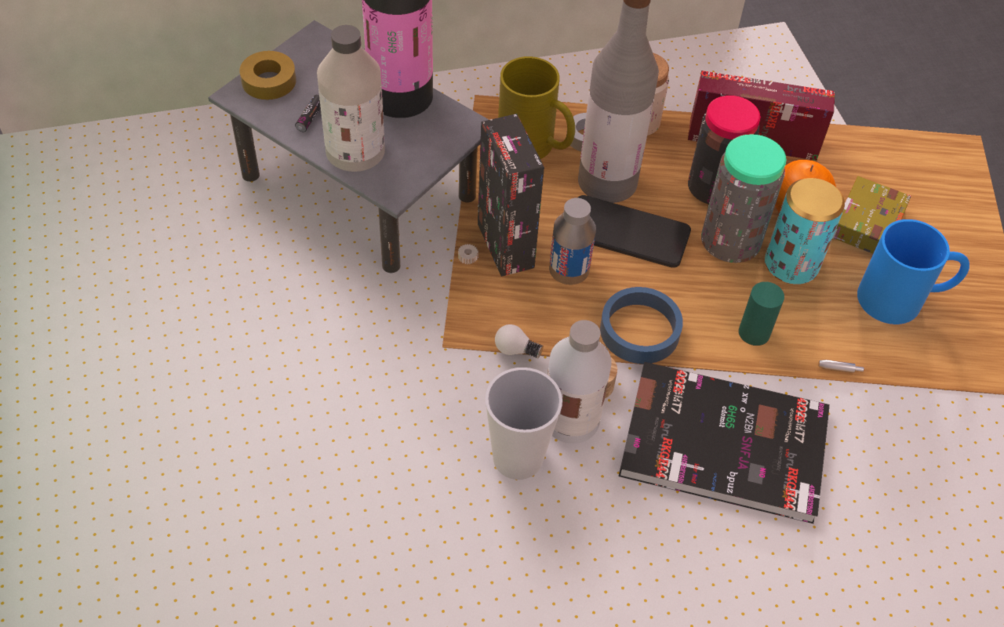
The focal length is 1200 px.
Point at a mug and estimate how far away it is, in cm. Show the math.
Location: (535, 106)
Opposite edges: (516, 58), (547, 153)
Size in pixels = √((547 − 516)² + (153 − 58)²) = 100 px
Physical size ≈ 12.6 cm
Distance from the camera = focal length × physical size ÷ size in pixels = 1200 × 12.6 ÷ 100 = 151.2 cm
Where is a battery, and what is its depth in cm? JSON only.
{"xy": [308, 114], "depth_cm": 136.6}
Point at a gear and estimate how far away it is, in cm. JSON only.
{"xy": [466, 251], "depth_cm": 143.0}
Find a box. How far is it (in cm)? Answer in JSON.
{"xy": [778, 109], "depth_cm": 149.4}
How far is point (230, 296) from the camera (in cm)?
138.4
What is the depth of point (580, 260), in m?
1.378
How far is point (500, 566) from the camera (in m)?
1.196
